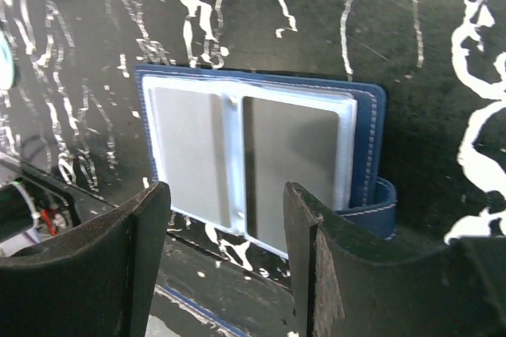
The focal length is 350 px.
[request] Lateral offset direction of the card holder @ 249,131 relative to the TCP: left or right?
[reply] From what I can see, right.
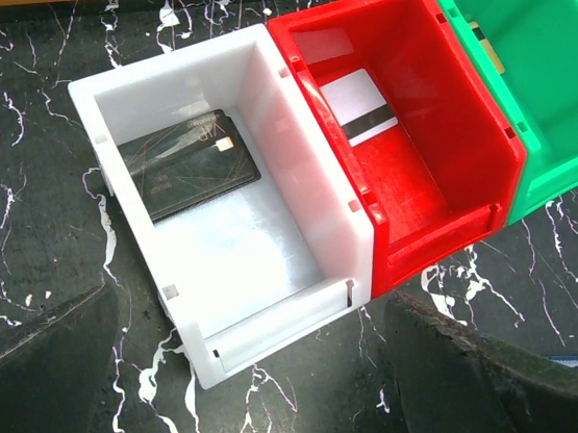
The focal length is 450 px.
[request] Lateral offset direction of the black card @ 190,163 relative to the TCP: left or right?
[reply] From what I can see, left.
